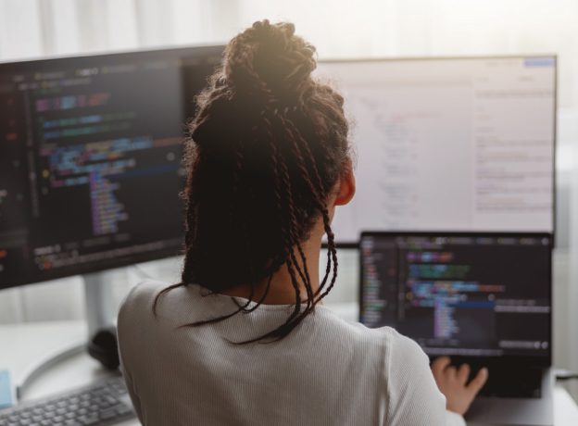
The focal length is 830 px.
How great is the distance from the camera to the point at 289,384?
0.82m

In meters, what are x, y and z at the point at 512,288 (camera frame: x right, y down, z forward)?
(0.36, 0.12, 1.34)

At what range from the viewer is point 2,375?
1.30 m

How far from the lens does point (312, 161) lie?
0.84 meters

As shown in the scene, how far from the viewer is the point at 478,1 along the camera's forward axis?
67.9 inches

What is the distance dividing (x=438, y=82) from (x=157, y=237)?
0.57 metres

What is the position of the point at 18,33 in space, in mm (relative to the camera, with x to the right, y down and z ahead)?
(-569, -378, 1758)

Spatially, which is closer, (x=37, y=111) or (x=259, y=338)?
(x=259, y=338)

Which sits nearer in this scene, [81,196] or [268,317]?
[268,317]

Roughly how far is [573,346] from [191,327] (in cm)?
122

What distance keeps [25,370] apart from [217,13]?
0.83 m

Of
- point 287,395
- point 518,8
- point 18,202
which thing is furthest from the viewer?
point 518,8

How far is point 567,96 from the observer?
5.75 ft

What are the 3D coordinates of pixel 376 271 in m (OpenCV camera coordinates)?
(0.14, 0.10, 1.38)

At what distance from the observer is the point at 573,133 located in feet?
5.79

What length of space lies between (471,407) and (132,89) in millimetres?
754

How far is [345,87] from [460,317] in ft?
1.52

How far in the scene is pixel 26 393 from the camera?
1.34 metres

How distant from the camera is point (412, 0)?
1.72 meters

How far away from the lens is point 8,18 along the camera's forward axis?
175 cm

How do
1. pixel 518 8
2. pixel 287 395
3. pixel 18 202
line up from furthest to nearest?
pixel 518 8, pixel 18 202, pixel 287 395

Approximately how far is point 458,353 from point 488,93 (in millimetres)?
471

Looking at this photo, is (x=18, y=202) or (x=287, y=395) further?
(x=18, y=202)
